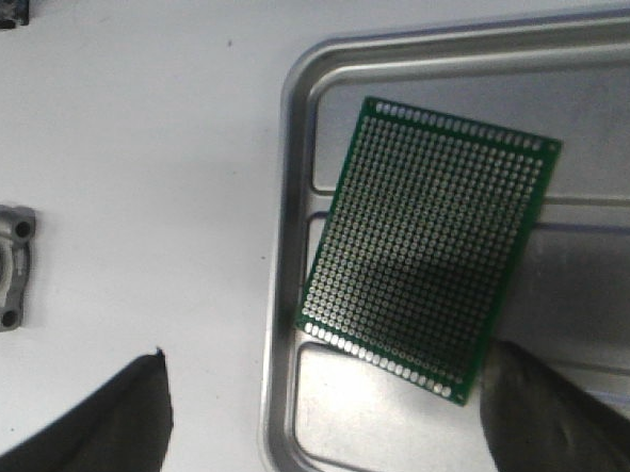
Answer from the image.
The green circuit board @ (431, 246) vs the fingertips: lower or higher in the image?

higher

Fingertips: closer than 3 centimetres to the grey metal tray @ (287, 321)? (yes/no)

no

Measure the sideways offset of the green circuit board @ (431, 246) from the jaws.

right by 3.2 centimetres

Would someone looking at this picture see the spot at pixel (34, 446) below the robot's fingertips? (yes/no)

yes

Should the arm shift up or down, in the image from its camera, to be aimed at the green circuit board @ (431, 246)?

up

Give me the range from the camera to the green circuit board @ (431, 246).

16.1 centimetres

